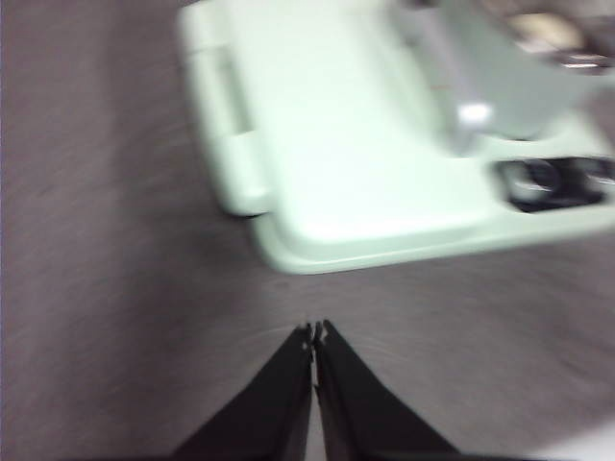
The straight-line distance between the surface at (168, 346) and the surface at (117, 240) is 0.085 meters.
Taking depth into account, the surface at (341, 170) and the surface at (302, 70) are 0.085 meters apart.
The camera is separated from the surface at (117, 240) by 0.310 meters.
Along the camera's viewing axis, the surface at (168, 346) is 0.287 meters out.
